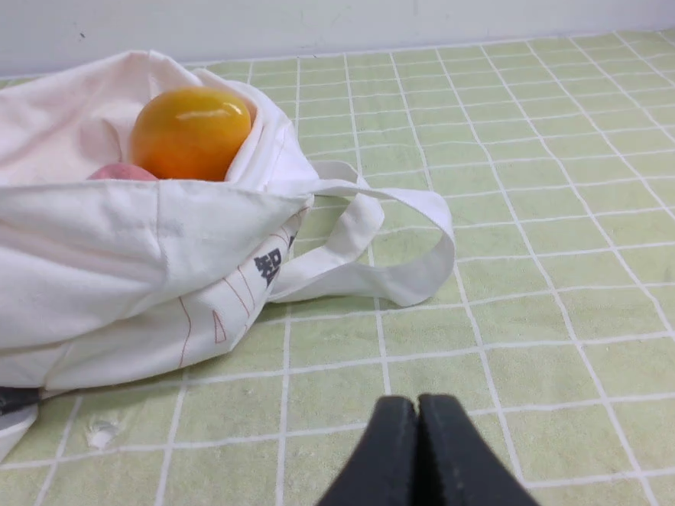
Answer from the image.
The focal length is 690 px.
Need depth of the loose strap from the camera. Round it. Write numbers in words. Forty-two centimetres.
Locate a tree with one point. No tree visible.
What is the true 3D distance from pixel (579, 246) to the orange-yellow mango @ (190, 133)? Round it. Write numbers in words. Twenty-three centimetres.
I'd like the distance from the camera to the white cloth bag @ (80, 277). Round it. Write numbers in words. Twenty-eight centimetres.
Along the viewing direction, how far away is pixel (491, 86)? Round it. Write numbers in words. Sixty-four centimetres.
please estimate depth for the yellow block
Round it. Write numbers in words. Not in view.
